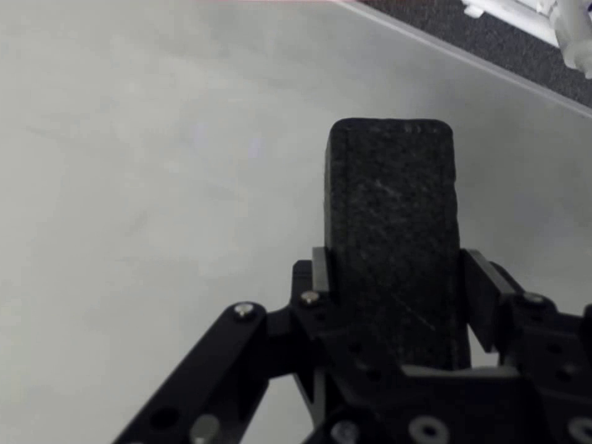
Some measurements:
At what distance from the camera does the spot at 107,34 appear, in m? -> 0.386 metres.
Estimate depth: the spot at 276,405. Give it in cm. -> 31.3 centimetres.
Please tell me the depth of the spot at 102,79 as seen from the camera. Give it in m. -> 0.365 metres.
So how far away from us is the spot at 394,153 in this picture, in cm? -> 16.5 centimetres.
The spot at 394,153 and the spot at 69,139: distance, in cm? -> 27.5 centimetres.
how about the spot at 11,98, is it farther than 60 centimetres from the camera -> No.
